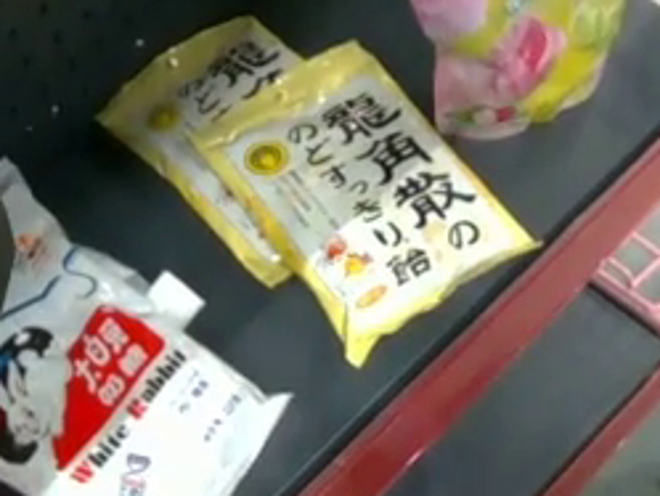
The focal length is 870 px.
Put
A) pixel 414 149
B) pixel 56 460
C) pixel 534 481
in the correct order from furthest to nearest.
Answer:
pixel 534 481, pixel 414 149, pixel 56 460

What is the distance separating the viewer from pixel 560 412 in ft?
2.90

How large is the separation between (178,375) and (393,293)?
129 millimetres

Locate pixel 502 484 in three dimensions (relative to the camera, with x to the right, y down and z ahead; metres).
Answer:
(0.167, 0.232, 0.853)

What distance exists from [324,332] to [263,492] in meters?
0.10

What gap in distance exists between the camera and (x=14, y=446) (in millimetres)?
446

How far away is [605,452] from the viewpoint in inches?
35.49

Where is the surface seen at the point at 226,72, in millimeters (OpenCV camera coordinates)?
(-72, -118, 594)

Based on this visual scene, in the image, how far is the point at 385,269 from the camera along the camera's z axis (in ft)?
1.64

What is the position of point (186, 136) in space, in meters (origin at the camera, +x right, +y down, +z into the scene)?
(-0.095, -0.072, 0.567)

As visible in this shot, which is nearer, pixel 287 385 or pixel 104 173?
pixel 287 385

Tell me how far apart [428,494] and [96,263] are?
1.592ft

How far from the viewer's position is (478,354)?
20.40 inches

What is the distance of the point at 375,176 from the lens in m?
0.53

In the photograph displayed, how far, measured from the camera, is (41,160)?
58.4 centimetres

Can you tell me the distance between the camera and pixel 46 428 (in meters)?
0.45

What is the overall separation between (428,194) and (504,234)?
51 millimetres

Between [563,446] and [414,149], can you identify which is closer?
[414,149]

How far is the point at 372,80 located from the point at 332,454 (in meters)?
0.25

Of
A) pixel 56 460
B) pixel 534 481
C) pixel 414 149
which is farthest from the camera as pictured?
pixel 534 481

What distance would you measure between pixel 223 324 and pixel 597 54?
0.942 ft

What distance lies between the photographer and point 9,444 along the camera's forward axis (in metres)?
0.45

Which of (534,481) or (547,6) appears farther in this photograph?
(534,481)
